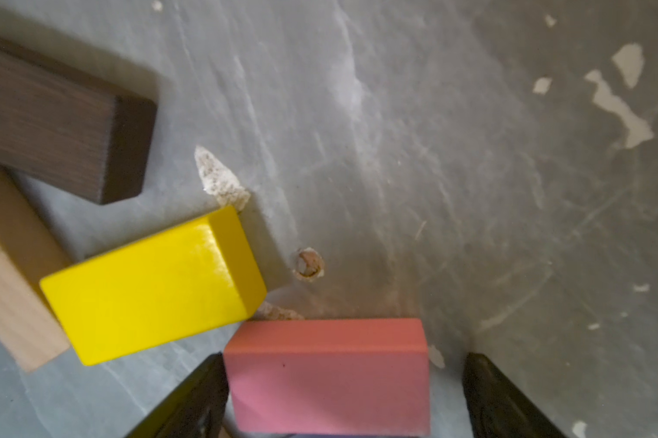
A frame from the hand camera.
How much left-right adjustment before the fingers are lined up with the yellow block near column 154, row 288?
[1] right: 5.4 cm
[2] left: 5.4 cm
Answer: 2
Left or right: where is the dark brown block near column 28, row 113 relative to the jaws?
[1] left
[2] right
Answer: 1
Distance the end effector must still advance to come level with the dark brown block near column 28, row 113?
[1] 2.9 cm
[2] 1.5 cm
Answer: 2
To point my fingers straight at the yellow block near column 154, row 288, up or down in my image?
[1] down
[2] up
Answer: 2
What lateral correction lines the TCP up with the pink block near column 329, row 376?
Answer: left: 0.4 cm
